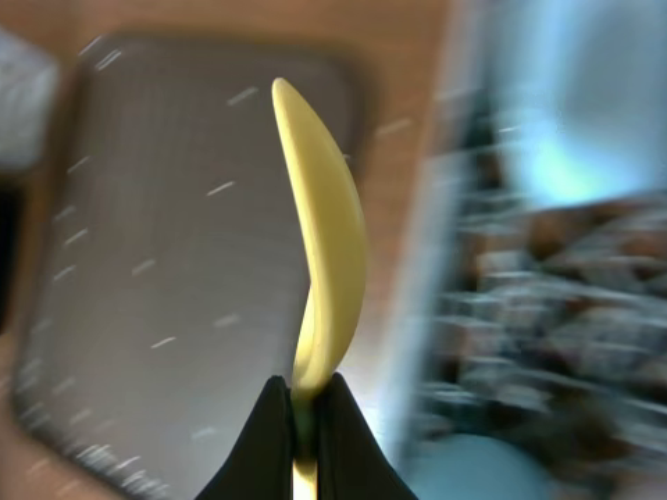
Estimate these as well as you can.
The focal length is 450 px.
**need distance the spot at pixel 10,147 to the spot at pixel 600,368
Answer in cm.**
Best guess: 51.4 centimeters.

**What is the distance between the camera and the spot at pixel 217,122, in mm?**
373 millimeters, roughly.

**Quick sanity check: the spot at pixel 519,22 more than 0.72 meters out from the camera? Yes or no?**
no

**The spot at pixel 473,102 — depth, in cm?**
Estimated at 30.4 centimeters.

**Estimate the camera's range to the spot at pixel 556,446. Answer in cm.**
The depth is 28.3 centimeters.

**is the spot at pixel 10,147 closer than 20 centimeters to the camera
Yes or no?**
no

